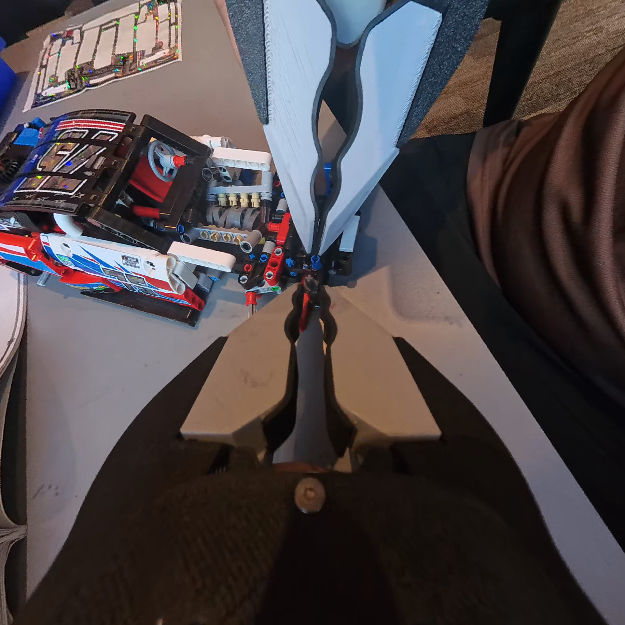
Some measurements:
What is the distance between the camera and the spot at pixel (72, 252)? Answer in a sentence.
Looking through the camera, the spot at pixel (72, 252) is about 163 mm away.
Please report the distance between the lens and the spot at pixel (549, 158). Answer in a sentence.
The spot at pixel (549, 158) has a depth from the camera of 196 mm.
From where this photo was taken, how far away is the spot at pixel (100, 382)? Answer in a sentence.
The distance from the camera to the spot at pixel (100, 382) is 180 mm.
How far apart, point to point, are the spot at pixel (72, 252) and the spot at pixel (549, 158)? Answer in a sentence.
A string stretched from the spot at pixel (72, 252) to the spot at pixel (549, 158) would measure 337 mm.
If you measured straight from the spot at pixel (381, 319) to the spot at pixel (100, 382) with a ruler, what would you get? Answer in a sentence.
A string stretched from the spot at pixel (381, 319) to the spot at pixel (100, 382) would measure 195 mm.
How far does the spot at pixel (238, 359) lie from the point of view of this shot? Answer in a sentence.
The spot at pixel (238, 359) has a depth from the camera of 86 mm.
